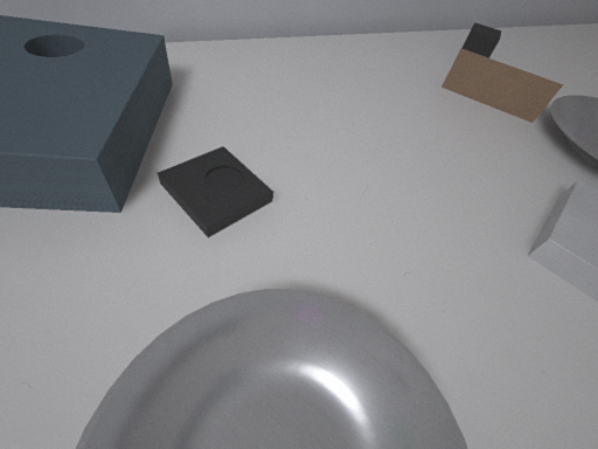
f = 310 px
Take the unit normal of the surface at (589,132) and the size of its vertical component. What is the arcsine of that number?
approximately 89 deg
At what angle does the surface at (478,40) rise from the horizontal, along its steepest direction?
approximately 89 deg
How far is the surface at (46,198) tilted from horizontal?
approximately 90 deg
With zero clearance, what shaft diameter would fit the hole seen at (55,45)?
approximately 45 mm
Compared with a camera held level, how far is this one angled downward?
approximately 50 deg
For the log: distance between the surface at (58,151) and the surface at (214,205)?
approximately 100 mm
